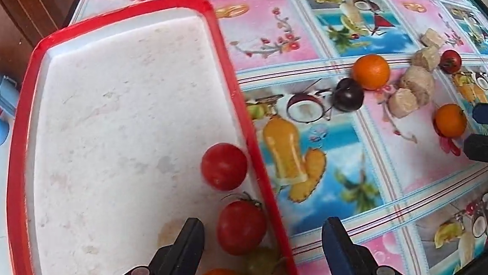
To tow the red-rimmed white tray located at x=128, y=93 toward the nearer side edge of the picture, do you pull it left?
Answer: Yes.
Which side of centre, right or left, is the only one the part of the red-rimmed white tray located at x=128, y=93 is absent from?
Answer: Right.
